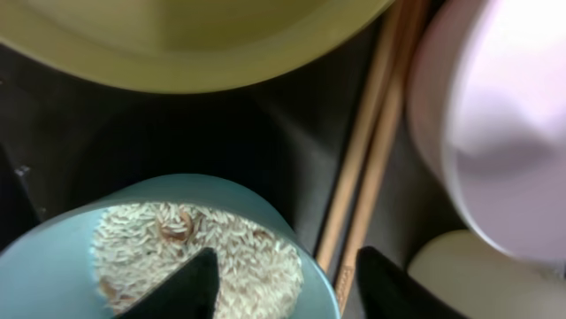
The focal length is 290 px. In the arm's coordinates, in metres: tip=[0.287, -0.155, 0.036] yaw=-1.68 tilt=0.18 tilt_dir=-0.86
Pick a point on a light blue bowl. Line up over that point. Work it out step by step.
Light blue bowl: at (48, 282)
Going straight down, the gripper lands at: (273, 206)
Error right in the picture ≈ -0.084 m
Error up in the picture ≈ -0.013 m
Picture right, in the arm's axes = (cos(yaw), sin(yaw)) = (cos(-1.68), sin(-1.68)) = (-0.109, -0.994)
Picture up, in the arm's axes = (-sin(yaw), cos(yaw)) = (0.994, -0.109)
Move = error right × picture right + error up × picture up = -0.084 × (-0.109, -0.994) + (-0.013) × (0.994, -0.109) = (-0.004, 0.085) m
Target = tip + move = (0.287, -0.155) + (-0.004, 0.085) = (0.283, -0.070) m
Distance to move = √((-0.004)² + 0.085²) = 0.085 m
Lined up before the move (within 0.02 m)? 0.085 ≥ 0.02, so no
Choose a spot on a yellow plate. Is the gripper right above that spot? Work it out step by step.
Yellow plate: at (152, 45)
Going straight down, the gripper lands at: (273, 206)
Error right in the picture ≈ -0.044 m
Error up in the picture ≈ 0.069 m
Picture right, in the arm's axes = (cos(yaw), sin(yaw)) = (cos(-1.68), sin(-1.68)) = (-0.109, -0.994)
Picture up, in the arm's axes = (-sin(yaw), cos(yaw)) = (0.994, -0.109)
Move = error right × picture right + error up × picture up = -0.044 × (-0.109, -0.994) + 0.069 × (0.994, -0.109) = (0.073, 0.036) m
Target = tip + move = (0.287, -0.155) + (0.073, 0.036) = (0.360, -0.119) m
Distance to move = √(0.073² + 0.036²) = 0.081 m
Lined up (within 0.02 m)? 0.081 ≥ 0.02, so no
